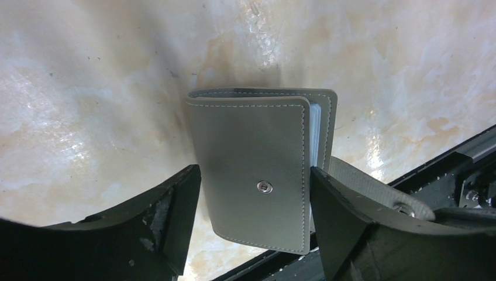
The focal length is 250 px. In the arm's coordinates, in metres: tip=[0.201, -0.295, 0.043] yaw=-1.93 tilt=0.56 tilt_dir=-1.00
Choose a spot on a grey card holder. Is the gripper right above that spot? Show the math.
Grey card holder: pixel (250, 123)
Going straight down, the gripper lands at: (252, 173)
Offset right in the picture ≈ -0.005 m
Offset up in the picture ≈ 0.036 m
Picture right, in the arm's axes = (cos(yaw), sin(yaw)) = (cos(-1.93), sin(-1.93)) = (-0.352, -0.936)
Picture up, in the arm's axes = (-sin(yaw), cos(yaw)) = (0.936, -0.352)
Move = offset right × picture right + offset up × picture up = -0.005 × (-0.352, -0.936) + 0.036 × (0.936, -0.352) = (0.035, -0.008) m
Target = tip + move = (0.201, -0.295) + (0.035, -0.008) = (0.236, -0.303) m
Length of the move = √(0.035² + (-0.008)²) = 0.036 m
Lined up (within 0.02 m)? 0.036 ≥ 0.02, so no
